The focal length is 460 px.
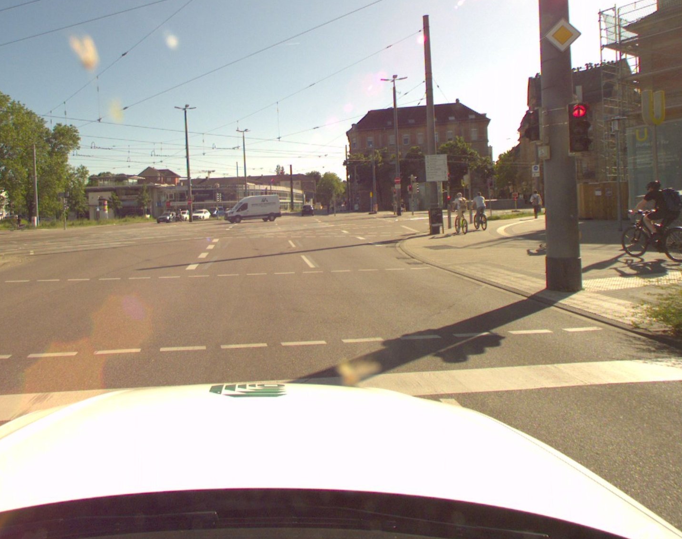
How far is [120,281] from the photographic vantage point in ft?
31.1

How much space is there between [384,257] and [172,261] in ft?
21.1

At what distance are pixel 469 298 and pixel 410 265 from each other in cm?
456

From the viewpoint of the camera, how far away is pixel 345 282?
32.3 feet

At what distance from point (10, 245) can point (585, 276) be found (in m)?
23.5

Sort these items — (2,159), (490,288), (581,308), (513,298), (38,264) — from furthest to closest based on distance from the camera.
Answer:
(2,159), (38,264), (490,288), (513,298), (581,308)

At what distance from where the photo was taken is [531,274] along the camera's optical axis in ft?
35.3

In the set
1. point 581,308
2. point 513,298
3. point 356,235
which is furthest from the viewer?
point 356,235

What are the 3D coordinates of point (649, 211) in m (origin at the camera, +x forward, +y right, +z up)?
(12.25, 6.83, 1.42)

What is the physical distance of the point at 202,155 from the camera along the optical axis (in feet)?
104

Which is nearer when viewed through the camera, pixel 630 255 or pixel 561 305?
pixel 561 305

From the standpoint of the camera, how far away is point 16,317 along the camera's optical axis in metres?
6.09

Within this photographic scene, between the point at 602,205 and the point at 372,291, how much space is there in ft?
78.7

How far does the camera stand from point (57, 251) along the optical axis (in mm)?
16380

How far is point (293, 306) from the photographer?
7.35 metres

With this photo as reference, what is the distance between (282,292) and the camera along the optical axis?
338 inches

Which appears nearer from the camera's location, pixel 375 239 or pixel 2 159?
pixel 375 239

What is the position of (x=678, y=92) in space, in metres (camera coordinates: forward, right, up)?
(28.25, 17.63, 9.57)

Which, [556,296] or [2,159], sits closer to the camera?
[556,296]

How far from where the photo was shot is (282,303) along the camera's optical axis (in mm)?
7575

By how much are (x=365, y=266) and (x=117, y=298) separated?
261 inches

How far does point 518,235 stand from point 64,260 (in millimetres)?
16376

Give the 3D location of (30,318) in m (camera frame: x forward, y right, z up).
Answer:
(6.07, -4.50, -0.76)
